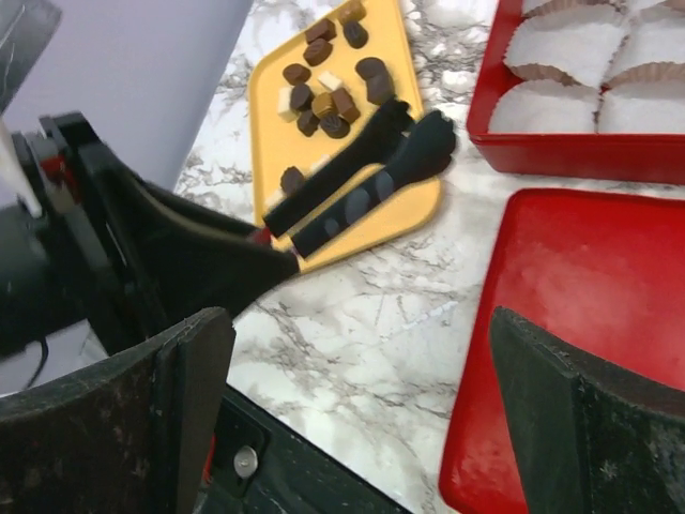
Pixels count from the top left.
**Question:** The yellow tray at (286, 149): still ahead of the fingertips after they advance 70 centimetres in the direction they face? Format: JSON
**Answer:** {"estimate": false}

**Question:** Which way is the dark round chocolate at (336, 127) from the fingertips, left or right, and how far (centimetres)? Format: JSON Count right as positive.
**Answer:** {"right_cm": -3.5}

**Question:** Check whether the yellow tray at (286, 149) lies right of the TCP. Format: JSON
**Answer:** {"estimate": false}

